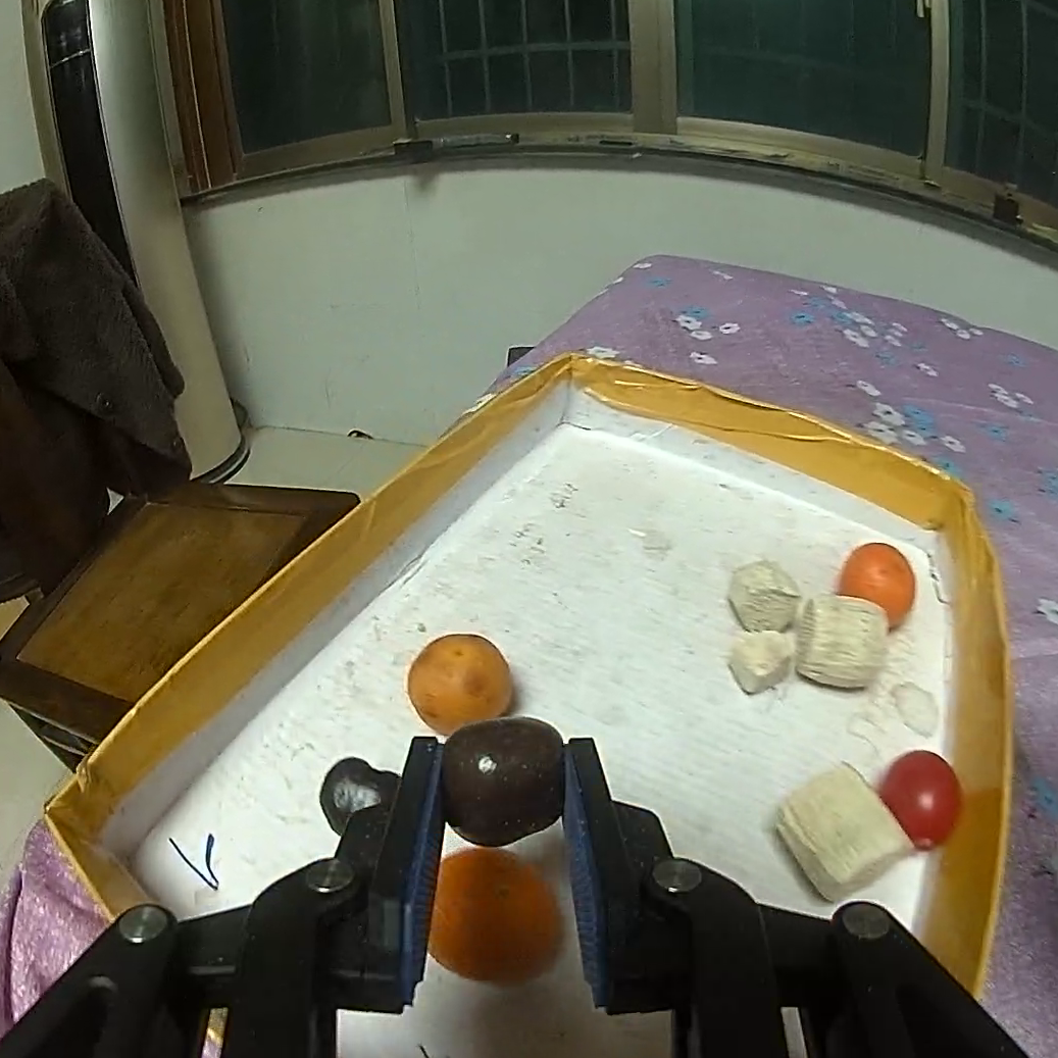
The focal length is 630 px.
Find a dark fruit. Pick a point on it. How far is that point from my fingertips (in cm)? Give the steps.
Where the fingertips would meet: at (501, 757), depth ≈ 13.1 cm
Dark fruit: at (500, 793), depth ≈ 10.3 cm
Ahead = object depth - fingertip depth = 10.3 - 13.1 = -2.8 cm
Right of the fingertips ≈ 0.0 cm
Down from the fingertips ≈ -0.1 cm
Distance = sqrt(ahead^2 + right^2 + down^2) = sqrt((-2.8)^2 + 0.0^2 + (-0.1)^2) = 2.8 cm
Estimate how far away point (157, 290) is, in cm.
131.3
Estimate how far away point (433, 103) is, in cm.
122.6
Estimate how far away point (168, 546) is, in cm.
73.2
